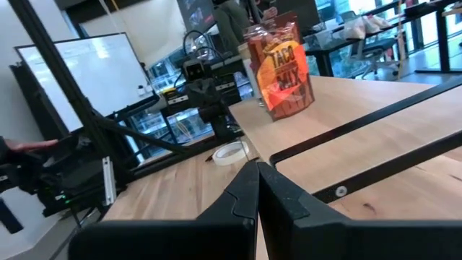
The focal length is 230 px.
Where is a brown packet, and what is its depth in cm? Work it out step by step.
Location: (279, 64)
Edges: (269, 20), (291, 115)
Span in the image = √((291 − 269)² + (115 − 20)²) = 98 px
Real span ≈ 12.4 cm
Distance = focal length × real span / span in the image = 230 × 12.4 / 98 = 29.1 cm
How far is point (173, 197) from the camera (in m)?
0.556
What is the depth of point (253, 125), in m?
0.346
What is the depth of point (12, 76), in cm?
243.8
